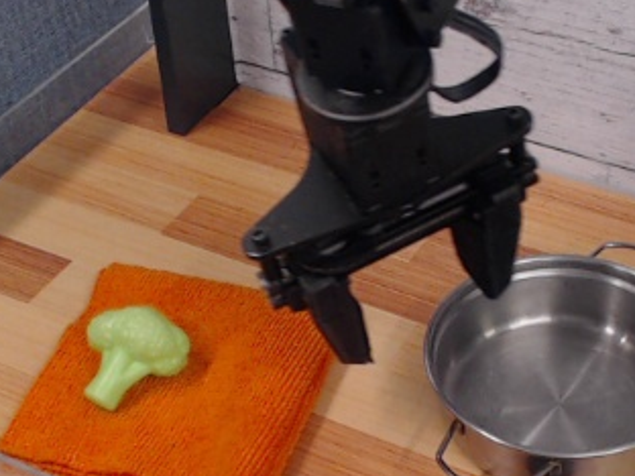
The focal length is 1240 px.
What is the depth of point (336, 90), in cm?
35.4
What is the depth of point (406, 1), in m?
0.324
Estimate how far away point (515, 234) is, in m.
0.422
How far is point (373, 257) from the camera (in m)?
0.408
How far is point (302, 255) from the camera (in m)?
0.394
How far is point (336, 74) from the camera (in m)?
0.350
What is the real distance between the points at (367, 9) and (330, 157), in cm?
7.1
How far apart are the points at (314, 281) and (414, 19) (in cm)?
9.5
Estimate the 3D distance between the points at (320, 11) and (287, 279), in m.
0.095
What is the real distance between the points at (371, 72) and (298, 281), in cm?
8.1
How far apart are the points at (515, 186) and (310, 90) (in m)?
0.084
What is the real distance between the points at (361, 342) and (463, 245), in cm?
5.7
